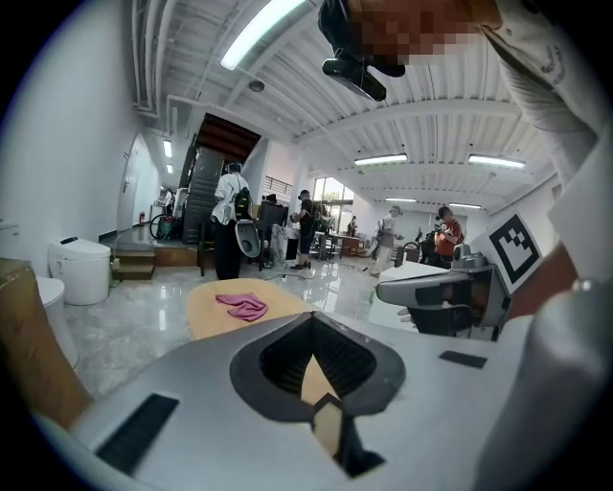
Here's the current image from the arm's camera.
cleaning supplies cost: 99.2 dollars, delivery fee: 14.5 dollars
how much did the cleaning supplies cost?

the cleaning supplies cost 99.2 dollars.

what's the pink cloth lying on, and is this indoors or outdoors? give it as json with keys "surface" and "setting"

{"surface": "light wooden tabletop", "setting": "indoors"}

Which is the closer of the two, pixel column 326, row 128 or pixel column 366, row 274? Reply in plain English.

Looking at pixel column 326, row 128 and pixel column 366, row 274, what sits nearer the lens is pixel column 326, row 128.

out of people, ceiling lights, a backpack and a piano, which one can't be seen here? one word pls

piano

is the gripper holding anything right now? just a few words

no, it looks empty

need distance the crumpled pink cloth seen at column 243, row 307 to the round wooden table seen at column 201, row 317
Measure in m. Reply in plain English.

The estimated distance from the round wooden table seen at column 201, row 317 to the crumpled pink cloth seen at column 243, row 307 is 0.16 m.

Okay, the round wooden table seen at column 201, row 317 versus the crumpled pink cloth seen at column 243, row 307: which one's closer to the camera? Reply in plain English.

Out of the round wooden table seen at column 201, row 317 and the crumpled pink cloth seen at column 243, row 307, closest to the camera is the round wooden table.

